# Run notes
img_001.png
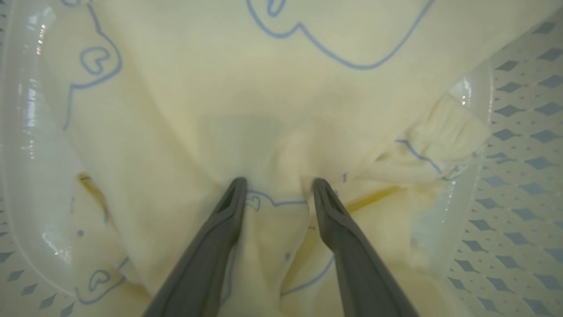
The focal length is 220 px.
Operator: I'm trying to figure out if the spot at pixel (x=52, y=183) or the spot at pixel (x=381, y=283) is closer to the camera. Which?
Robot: The spot at pixel (x=381, y=283).
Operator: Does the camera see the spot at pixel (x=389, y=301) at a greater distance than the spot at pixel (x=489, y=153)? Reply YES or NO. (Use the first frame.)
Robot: NO.
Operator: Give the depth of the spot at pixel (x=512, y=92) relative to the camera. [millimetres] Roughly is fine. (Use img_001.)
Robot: 107mm.
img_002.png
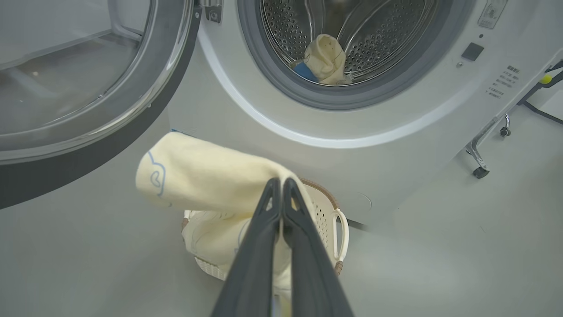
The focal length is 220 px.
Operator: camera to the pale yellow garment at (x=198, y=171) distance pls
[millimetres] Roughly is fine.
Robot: 127mm.
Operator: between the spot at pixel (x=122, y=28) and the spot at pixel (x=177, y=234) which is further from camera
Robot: The spot at pixel (x=177, y=234).
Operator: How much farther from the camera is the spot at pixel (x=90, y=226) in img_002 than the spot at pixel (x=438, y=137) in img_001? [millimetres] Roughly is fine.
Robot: 336mm.
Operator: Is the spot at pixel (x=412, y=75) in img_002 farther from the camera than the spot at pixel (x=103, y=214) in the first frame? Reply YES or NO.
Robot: YES.
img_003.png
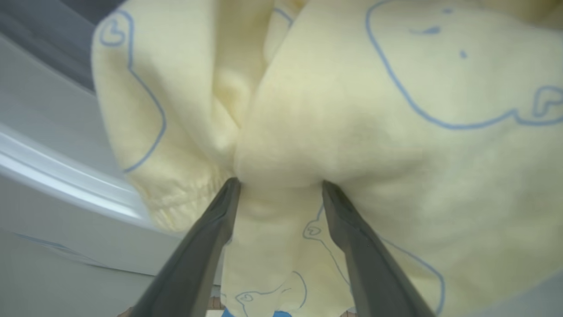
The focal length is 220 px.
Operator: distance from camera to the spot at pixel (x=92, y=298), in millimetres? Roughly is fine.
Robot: 305mm.
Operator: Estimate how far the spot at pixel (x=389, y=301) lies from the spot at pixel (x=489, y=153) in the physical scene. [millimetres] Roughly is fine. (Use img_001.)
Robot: 114mm.
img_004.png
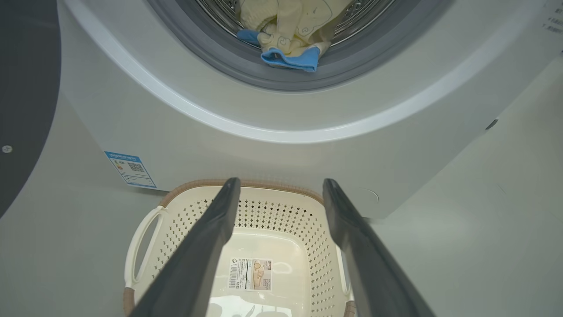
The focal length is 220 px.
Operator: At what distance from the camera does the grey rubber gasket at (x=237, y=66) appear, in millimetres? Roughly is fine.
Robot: 255mm.
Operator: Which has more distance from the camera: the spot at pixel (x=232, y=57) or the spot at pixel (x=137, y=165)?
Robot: The spot at pixel (x=137, y=165).
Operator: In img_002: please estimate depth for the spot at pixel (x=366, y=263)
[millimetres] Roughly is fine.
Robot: 536mm.
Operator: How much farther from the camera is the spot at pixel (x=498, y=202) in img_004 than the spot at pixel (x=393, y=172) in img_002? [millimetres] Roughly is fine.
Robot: 131mm.
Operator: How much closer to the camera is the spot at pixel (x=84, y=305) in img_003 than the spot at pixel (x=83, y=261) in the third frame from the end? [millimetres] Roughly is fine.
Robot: 109mm.
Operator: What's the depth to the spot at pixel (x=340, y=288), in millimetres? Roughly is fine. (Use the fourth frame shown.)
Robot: 291mm.
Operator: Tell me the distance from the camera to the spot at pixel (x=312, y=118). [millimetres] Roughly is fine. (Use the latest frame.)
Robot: 313mm.
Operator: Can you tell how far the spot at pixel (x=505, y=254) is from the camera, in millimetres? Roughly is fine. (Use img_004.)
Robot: 491mm.
